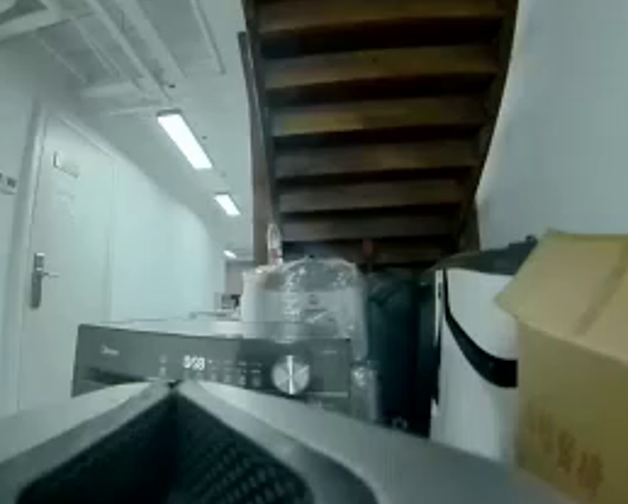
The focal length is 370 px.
Q1. Which has the lower depth value, point (210, 210) or point (290, 130)?
A1. Point (290, 130)

Q2. How far is point (96, 103) beyond point (281, 20) as seen from the camera?
A2. 0.77m

Q3. Can you tell me whether point (220, 140) or point (332, 110) is closer to the camera?
A3. Point (332, 110)

Q4. For this image, determine the depth of point (317, 120).
A4. 1.87m

Q5. Please determine how far apart point (332, 110) and point (290, 130) are.
A5. 0.24m

